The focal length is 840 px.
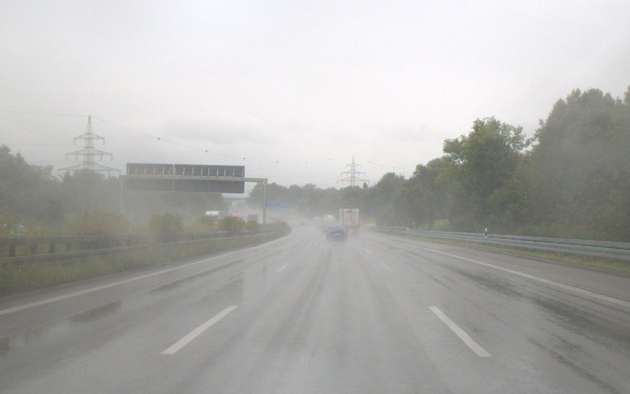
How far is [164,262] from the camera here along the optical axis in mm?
32912

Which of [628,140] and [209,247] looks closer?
[209,247]

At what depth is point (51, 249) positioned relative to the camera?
911 inches

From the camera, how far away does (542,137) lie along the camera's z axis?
78.5 meters

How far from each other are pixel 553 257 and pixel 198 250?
17151 mm

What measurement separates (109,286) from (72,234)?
7.34m

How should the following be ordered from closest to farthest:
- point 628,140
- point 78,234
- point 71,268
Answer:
point 71,268 → point 78,234 → point 628,140

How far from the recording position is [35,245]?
1981cm

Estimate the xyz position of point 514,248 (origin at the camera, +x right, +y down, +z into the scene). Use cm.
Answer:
(1055, 261, 4363)

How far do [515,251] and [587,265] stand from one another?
13177 millimetres

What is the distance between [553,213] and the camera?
211 feet

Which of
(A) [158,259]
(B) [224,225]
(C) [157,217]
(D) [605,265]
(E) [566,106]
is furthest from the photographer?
(E) [566,106]

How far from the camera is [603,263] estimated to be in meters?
29.4

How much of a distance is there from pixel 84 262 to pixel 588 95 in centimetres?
6519

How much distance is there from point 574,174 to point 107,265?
5798 cm

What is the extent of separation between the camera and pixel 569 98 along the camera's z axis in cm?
7823

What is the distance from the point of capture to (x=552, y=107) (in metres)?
77.6

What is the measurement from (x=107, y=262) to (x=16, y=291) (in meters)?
7.20

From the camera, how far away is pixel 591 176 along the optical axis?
74154 mm

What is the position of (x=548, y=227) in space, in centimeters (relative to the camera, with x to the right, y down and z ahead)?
(1666, 204, 5869)

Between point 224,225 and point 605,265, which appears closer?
point 605,265

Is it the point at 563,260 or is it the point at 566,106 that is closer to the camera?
the point at 563,260

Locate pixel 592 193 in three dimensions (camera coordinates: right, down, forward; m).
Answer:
(22.44, -0.26, 66.33)
